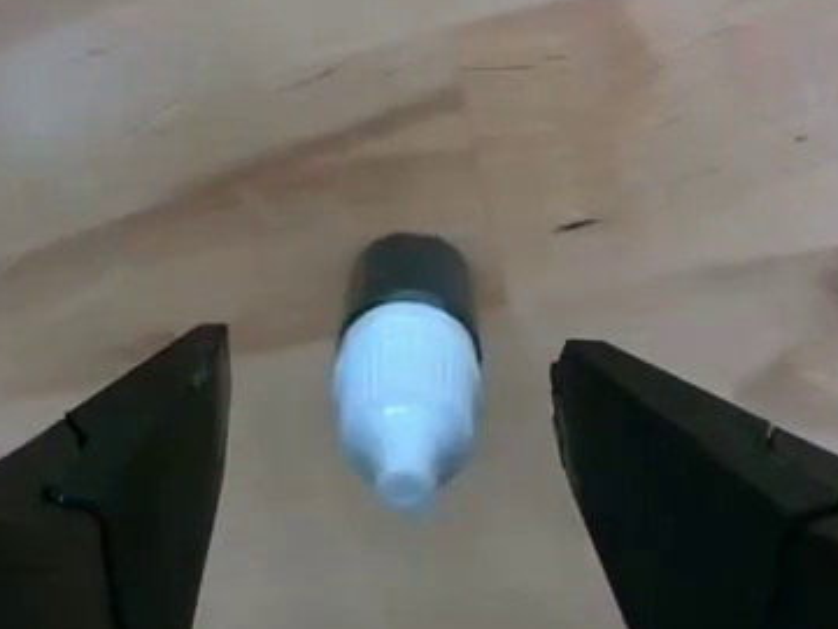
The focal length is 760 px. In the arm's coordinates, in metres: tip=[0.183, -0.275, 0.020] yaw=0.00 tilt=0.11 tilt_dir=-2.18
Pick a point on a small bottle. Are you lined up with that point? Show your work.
Small bottle: at (413, 271)
Where the gripper would land: (398, 316)
Gap right in the picture ~ 0.002 m
Gap up in the picture ~ 0.014 m
Picture right, in the arm's axes = (cos(yaw), sin(yaw)) = (cos(0.00), sin(0.00)) = (1.000, 0.000)
Picture up, in the arm's axes = (-sin(yaw), cos(yaw)) = (0.000, 1.000)
Move = gap right * picture right + gap up * picture up = 0.002 * (1.000, 0.000) + 0.014 * (0.000, 1.000) = (0.002, 0.014) m
Goal = tip + move = (0.183, -0.275) + (0.002, 0.014) = (0.185, -0.261) m
Length of the move = sqrt(0.002**2 + 0.014**2) = 0.014 m
Lined up (within 0.02 m)? 0.014 < 0.02, so yes
